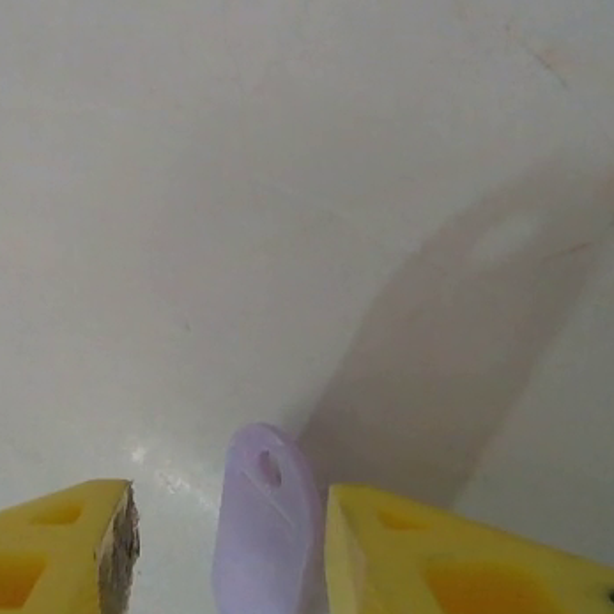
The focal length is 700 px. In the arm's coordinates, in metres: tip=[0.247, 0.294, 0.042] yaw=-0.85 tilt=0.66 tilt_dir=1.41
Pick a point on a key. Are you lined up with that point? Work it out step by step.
Key: pixel (262, 549)
Spot straight below the gripper: (291, 474)
Error right in the image: about -0.006 m
Error up in the image: about -0.013 m
Image right, in the arm's axes = (cos(yaw), sin(yaw)) = (cos(-0.85), sin(-0.85)) = (0.660, -0.751)
Image up, in the arm's axes = (-sin(yaw), cos(yaw)) = (0.751, 0.660)
Move = error right * image right + error up * image up = -0.006 * (0.660, -0.751) + (-0.013) * (0.751, 0.660) = (-0.014, -0.004) m
Goal = tip + move = (0.247, 0.294) + (-0.014, -0.004) = (0.233, 0.290) m
Distance to move = sqrt((-0.014)^2 + (-0.004)^2) = 0.015 m
Lined up (within 0.02 m)? 0.015 < 0.02, so yes
